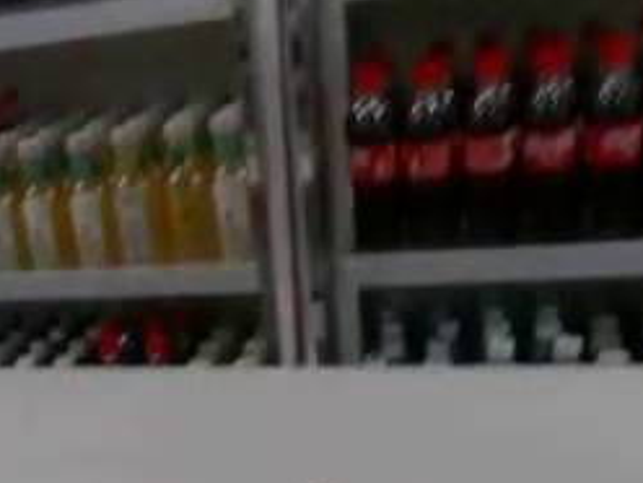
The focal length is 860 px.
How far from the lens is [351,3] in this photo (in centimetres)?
136.6

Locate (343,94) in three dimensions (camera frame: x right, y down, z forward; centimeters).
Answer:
(2.3, -18.3, 113.7)

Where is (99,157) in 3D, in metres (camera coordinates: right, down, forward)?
(-0.312, -0.118, 1.195)

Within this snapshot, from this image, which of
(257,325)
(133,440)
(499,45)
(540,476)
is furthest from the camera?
(257,325)

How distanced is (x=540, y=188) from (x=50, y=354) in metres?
0.758

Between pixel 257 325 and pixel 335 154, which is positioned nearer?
pixel 335 154

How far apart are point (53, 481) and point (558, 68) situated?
2.635 feet

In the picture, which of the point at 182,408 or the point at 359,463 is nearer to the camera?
the point at 359,463

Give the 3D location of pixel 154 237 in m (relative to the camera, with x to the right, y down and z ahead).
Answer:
(-0.235, -0.005, 1.191)

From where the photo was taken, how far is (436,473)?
1.598 ft

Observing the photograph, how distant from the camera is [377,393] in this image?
0.590 m

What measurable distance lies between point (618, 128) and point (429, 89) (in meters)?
0.220

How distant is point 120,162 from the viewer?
3.860 feet

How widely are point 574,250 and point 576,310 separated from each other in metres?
0.235

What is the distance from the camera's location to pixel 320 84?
1122 mm

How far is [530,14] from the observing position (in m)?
1.353

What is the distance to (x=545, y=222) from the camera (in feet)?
3.657

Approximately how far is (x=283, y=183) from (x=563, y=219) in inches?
13.82

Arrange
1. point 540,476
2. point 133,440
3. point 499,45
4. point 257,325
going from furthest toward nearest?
point 257,325 → point 499,45 → point 133,440 → point 540,476

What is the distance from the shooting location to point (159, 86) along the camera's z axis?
57.34 inches

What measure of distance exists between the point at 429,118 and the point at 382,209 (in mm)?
124

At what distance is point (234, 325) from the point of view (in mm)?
1355

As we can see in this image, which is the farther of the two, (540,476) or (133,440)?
(133,440)
